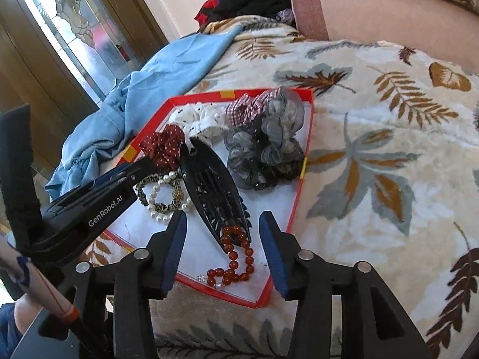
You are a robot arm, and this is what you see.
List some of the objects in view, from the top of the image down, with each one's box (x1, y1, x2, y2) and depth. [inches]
- blue cloth: [45, 26, 242, 200], 21.9 in
- red checkered scrunchie: [225, 88, 280, 127], 10.2 in
- red and white tray: [106, 89, 314, 308], 9.2 in
- white polka dot scrunchie: [168, 103, 229, 147], 9.7 in
- dark red scrunchie: [139, 125, 185, 171], 10.2 in
- black hair claw clip: [180, 138, 251, 252], 7.2 in
- white pearl bracelet: [147, 171, 192, 224], 8.5 in
- red bead bracelet: [207, 226, 255, 288], 6.1 in

